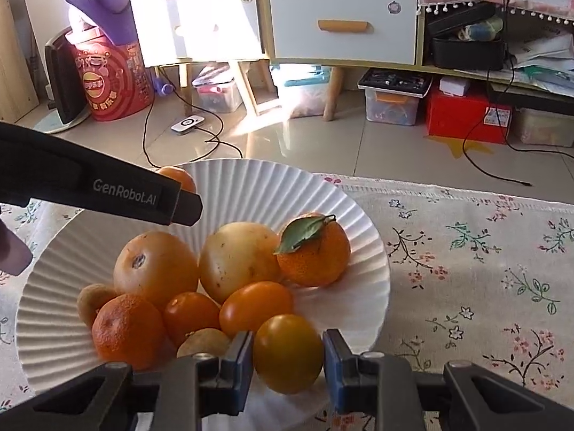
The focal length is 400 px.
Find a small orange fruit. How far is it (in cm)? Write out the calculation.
Location: (312, 254)
Endpoints: (279, 264), (347, 237)
Apparent size = √((347 - 279)² + (264 - 237)²) = 73 px
True size ≈ 3.6 cm
Depth = focal length · true size / apparent size = 400 · 3.6 / 73 = 19.7 cm
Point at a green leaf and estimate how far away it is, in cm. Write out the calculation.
Location: (300, 230)
Endpoints: (279, 244), (327, 215)
Apparent size = √((327 - 279)² + (244 - 215)²) = 56 px
True size ≈ 2.7 cm
Depth = focal length · true size / apparent size = 400 · 2.7 / 56 = 19.3 cm
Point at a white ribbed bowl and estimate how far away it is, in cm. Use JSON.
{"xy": [268, 194], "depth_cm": 26.5}
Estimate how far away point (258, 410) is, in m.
0.154
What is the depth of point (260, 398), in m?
0.162
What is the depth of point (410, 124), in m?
1.031
